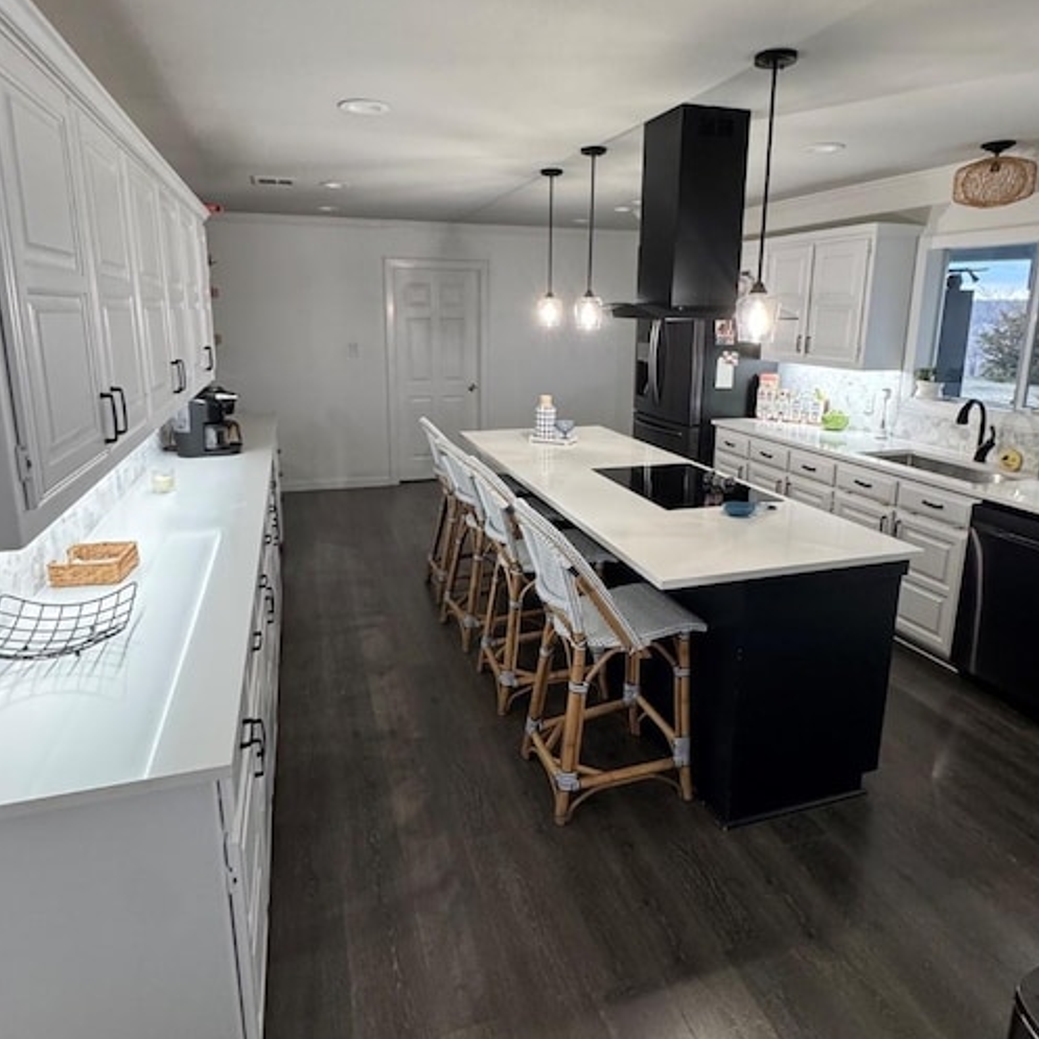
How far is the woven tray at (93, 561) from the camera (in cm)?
218.0
